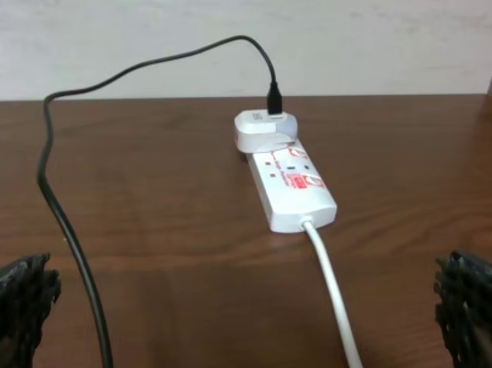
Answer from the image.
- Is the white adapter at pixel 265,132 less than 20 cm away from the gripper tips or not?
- no
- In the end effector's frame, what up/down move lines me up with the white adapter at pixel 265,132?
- 8.7 cm down
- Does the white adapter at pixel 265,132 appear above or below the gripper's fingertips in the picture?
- above
